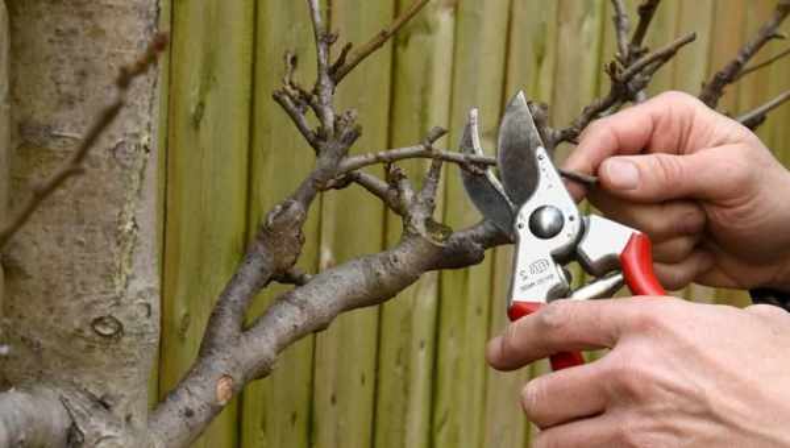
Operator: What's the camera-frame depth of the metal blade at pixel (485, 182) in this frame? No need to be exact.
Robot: 92 cm
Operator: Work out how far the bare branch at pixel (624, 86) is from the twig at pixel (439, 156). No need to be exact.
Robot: 17 cm
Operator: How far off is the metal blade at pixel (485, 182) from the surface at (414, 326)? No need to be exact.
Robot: 43 cm
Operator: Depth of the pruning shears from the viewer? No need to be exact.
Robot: 90 cm
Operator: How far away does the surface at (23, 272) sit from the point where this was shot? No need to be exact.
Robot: 78 cm
